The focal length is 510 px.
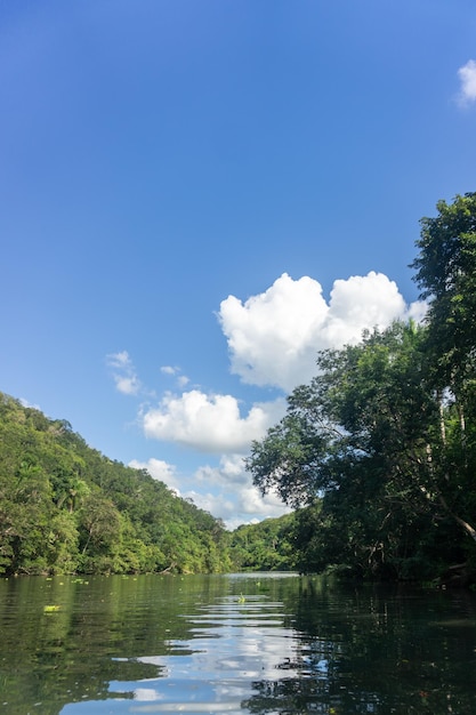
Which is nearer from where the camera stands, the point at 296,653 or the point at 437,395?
the point at 296,653

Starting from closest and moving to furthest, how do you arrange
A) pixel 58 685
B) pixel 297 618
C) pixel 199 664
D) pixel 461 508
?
pixel 58 685, pixel 199 664, pixel 297 618, pixel 461 508

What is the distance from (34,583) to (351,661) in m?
37.0

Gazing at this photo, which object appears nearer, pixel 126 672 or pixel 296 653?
pixel 126 672

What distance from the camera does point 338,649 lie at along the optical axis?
8648mm

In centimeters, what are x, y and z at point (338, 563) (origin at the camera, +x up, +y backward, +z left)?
(-1776, -4391, -866)

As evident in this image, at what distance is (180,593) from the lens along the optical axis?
28.0 metres

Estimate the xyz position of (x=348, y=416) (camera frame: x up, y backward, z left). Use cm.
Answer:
(-332, -2877, -625)

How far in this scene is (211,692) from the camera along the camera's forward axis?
5844 millimetres

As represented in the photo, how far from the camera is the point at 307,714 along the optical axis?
4.95 metres

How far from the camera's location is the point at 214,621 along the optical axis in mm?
13367

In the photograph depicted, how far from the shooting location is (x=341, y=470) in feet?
99.5

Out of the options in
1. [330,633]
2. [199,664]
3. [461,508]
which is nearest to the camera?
[199,664]

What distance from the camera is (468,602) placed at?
1820 centimetres

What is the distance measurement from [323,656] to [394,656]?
1.07 metres

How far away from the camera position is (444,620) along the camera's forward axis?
41.7ft

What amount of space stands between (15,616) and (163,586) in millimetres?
27074

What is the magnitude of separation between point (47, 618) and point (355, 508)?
781 inches

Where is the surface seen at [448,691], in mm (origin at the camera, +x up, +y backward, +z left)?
(-3731, -5691, -2347)

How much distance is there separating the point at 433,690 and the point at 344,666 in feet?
5.60

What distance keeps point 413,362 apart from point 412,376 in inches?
57.4

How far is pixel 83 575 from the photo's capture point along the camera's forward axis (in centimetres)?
6719

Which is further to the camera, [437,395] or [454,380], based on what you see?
[437,395]
